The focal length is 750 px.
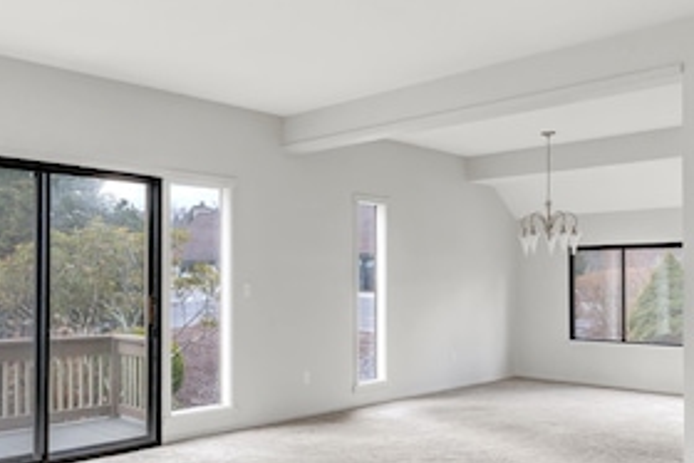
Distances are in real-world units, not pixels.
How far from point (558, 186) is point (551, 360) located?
2223 millimetres

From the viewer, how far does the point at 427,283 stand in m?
8.41

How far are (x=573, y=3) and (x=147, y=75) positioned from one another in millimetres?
2810

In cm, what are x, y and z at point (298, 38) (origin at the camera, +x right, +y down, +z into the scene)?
(-31, -115, 455)

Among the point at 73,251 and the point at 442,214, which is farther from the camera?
the point at 442,214

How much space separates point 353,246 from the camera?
7366 millimetres

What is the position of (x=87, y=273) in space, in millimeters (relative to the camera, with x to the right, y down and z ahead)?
(-1864, 302, 5145)

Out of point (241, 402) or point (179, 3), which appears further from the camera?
point (241, 402)

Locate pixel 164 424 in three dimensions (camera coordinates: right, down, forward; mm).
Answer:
(-1411, 1488, 5525)

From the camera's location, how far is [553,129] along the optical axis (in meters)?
7.39

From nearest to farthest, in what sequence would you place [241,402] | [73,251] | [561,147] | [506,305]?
[73,251] → [241,402] → [561,147] → [506,305]

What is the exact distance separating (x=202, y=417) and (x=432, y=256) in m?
3.60

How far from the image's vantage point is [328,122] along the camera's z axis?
20.7 ft

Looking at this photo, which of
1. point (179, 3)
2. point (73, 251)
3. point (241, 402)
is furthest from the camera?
point (241, 402)

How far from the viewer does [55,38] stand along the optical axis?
172 inches

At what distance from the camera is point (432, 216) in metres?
8.53

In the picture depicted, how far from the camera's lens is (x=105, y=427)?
535 cm

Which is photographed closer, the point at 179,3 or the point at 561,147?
the point at 179,3

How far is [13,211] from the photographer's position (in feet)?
15.5

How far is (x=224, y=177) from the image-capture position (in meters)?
6.08

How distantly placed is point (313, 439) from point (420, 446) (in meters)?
0.82

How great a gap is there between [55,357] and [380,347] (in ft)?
12.1

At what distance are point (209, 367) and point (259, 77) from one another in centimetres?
238
